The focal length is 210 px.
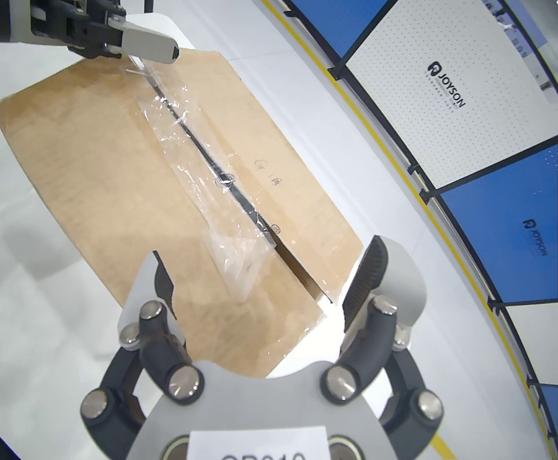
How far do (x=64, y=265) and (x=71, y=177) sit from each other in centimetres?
18.2

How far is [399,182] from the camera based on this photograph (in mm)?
1860

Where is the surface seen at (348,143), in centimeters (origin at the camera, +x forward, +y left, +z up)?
(167.8, -65.7, 77.5)

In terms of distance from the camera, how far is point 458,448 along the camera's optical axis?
133.1 cm

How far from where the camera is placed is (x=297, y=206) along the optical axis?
0.222 m

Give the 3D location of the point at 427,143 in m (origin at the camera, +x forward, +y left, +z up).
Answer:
(1.801, -1.453, 0.870)

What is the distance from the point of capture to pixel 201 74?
21.9cm

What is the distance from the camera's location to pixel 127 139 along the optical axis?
0.558ft

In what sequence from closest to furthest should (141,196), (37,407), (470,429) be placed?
(141,196) → (37,407) → (470,429)

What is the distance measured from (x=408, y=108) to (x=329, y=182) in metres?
1.164

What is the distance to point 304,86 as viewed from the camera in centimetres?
163.9

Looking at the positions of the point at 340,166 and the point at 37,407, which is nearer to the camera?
the point at 37,407

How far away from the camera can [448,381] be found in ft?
4.751

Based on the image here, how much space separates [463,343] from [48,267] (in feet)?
8.147

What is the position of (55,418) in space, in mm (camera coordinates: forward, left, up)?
(227, 245, -204)

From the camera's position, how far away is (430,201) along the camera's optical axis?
2.030 m

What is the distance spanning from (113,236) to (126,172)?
5.2cm

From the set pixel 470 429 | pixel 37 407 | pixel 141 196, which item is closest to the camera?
pixel 141 196

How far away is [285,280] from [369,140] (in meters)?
2.085

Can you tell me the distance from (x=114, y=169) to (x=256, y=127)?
0.147 m

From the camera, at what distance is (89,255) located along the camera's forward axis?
0.147m

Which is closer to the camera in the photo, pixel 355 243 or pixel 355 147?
pixel 355 243

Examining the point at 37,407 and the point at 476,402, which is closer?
the point at 37,407
